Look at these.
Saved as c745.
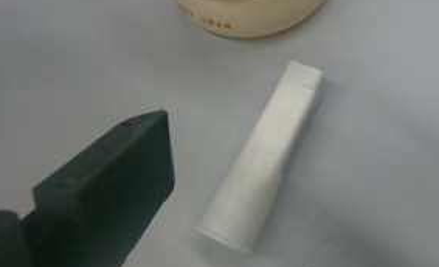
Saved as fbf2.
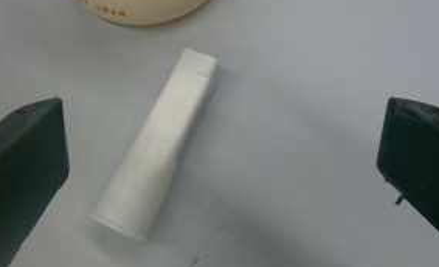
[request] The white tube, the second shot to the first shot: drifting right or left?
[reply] right
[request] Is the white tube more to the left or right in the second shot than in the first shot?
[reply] left
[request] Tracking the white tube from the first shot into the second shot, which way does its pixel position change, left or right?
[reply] left
